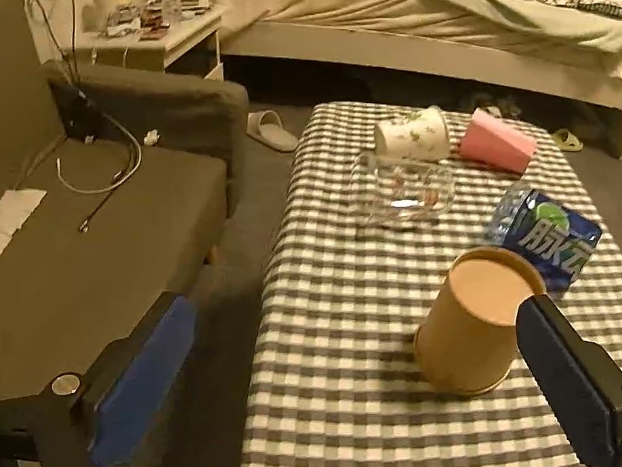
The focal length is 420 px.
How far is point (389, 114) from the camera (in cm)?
64.9
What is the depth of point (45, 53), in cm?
90.4
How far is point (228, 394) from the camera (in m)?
0.744
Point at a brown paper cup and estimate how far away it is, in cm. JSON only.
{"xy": [465, 343], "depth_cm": 26.6}
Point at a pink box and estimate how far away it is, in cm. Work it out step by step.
Location: (491, 141)
Endpoints: (488, 164), (508, 123)
Apparent size = sqrt((508 - 488)^2 + (164 - 123)^2) = 46 px
Actual size: about 6.2 cm
Distance = focal length * actual size / apparent size = 420 * 6.2 / 46 = 56.6 cm
